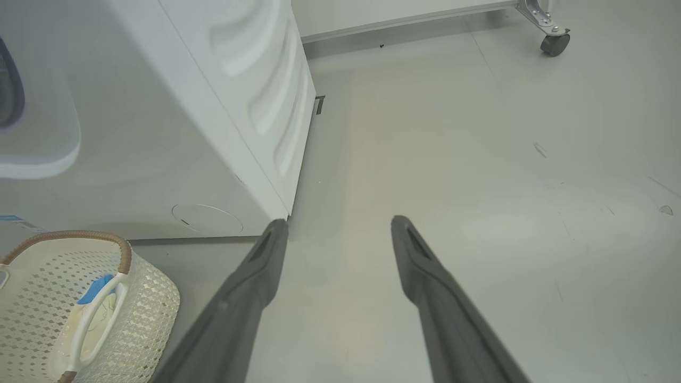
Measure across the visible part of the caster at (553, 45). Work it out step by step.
Physical size ≈ 6.4 cm
Edge pixels: (540, 47), (567, 44)
Size in the image = sqrt((567 - 540)^2 + (47 - 44)^2) = 27 px
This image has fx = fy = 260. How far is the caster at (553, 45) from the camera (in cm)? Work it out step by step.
Distance from the camera = focal length * physical size / size in the image = 260 * 6.4 / 27 = 61.6 cm
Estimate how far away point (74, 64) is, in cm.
21.1
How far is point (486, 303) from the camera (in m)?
0.361
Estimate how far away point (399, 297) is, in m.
0.384
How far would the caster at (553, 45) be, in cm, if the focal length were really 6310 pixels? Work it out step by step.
Distance from the camera = focal length * physical size / size in the image = 6310 * 6.4 / 27 = 1495.7 cm
